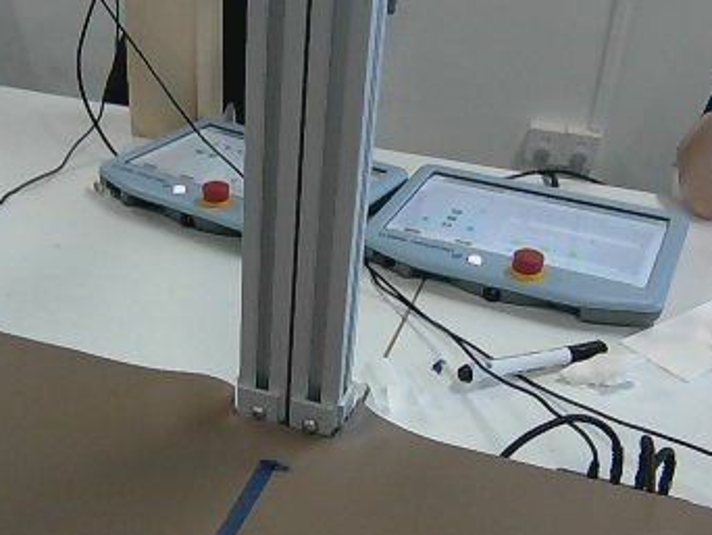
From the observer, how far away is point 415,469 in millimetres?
547

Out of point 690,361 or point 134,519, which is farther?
point 690,361

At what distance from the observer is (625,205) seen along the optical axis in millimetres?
1062

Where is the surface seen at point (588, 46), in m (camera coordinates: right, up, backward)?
(0.534, 0.509, -2.318)

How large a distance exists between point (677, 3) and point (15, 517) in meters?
2.079

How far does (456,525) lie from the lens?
514 mm

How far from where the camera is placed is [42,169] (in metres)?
1.129

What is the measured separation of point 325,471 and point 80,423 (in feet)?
0.497

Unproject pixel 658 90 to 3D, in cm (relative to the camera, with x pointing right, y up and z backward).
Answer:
(69.8, 40.7, -232.6)

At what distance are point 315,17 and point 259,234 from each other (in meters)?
0.118

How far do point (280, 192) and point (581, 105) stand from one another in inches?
79.04

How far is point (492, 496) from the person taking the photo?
53.6 cm

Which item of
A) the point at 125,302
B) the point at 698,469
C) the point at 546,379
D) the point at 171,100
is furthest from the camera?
the point at 171,100

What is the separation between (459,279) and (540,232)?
11.6 cm

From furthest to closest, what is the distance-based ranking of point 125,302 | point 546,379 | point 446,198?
point 446,198, point 125,302, point 546,379

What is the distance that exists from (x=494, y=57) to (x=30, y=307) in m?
1.728

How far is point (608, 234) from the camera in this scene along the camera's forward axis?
3.297 feet

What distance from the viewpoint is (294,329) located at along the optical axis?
531 millimetres

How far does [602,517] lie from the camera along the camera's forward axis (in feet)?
1.733

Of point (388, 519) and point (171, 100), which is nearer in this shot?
point (388, 519)

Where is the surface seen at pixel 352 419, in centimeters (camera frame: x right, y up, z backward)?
(-0.2, -9.0, -56.7)

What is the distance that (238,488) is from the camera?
0.523 metres

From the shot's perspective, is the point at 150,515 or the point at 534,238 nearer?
the point at 150,515
